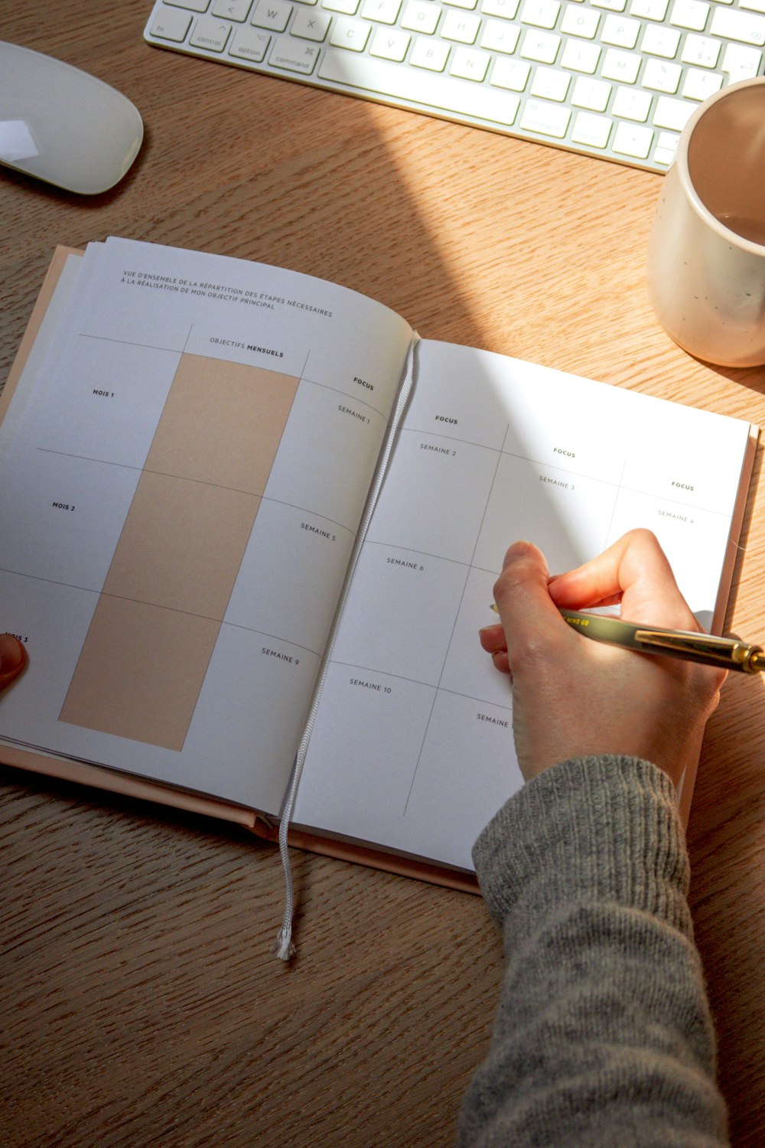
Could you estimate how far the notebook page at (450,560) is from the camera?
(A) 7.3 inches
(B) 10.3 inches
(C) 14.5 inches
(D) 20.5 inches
D

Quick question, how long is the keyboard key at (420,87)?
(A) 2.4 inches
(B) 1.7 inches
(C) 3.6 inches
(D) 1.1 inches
C

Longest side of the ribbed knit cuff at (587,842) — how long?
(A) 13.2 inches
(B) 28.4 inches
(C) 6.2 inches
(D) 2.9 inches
D

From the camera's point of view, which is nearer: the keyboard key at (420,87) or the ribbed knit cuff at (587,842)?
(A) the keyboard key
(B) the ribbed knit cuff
B

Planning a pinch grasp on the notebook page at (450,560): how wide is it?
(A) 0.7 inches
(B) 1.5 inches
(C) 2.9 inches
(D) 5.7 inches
D

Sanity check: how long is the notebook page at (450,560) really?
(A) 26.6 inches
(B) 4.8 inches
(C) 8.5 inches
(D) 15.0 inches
C

